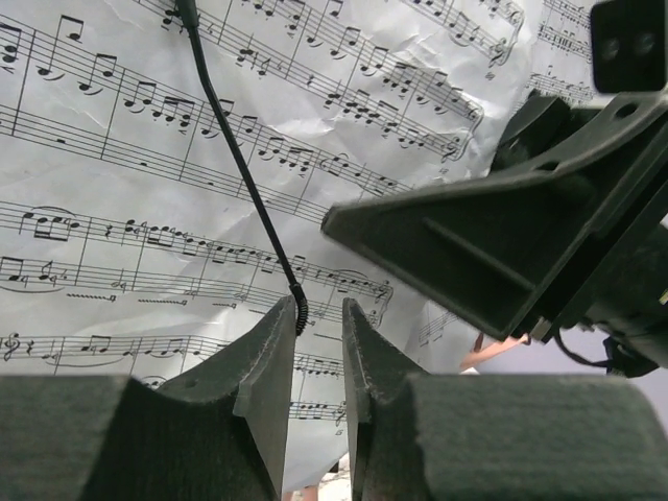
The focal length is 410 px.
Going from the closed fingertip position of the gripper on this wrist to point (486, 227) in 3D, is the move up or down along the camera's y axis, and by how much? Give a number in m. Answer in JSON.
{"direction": "up", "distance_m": 0.030}

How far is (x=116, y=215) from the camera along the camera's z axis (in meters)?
0.155

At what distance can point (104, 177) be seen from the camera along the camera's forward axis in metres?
0.150

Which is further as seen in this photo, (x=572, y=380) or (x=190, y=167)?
(x=190, y=167)

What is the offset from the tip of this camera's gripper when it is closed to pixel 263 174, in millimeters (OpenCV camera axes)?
(-25, -54, 27)

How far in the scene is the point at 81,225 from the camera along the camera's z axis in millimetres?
150

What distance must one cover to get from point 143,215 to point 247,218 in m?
0.042

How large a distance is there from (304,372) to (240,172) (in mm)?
108

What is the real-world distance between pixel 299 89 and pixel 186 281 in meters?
0.095

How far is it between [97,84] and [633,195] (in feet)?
0.626

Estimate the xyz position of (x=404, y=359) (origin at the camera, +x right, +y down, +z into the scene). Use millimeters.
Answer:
(15, 23, 90)

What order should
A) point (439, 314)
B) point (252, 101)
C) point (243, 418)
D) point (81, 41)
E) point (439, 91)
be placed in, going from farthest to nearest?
point (439, 314)
point (439, 91)
point (252, 101)
point (81, 41)
point (243, 418)

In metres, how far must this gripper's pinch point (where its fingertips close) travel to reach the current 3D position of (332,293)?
0.063

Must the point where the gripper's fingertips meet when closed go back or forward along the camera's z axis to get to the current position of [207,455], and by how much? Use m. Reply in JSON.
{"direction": "back", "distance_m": 0.095}

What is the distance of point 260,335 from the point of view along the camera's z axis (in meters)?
0.105

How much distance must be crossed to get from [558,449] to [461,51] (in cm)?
20.4

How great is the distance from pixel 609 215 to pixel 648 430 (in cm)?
13.7

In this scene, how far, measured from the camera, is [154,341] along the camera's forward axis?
6.98 inches

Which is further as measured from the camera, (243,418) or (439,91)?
(439,91)

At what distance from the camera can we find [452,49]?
7.56 inches

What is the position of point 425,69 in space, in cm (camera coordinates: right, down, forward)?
(4.0, -8.5, 18.6)

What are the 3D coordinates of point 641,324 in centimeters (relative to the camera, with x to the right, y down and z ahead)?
(13.8, 3.1, 18.4)

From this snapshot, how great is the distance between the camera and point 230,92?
0.520ft

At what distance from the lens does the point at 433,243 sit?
15.6 cm

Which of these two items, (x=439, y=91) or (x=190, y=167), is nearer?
(x=190, y=167)

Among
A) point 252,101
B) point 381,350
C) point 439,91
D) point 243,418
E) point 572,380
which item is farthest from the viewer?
point 439,91

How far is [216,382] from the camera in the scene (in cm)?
7.4
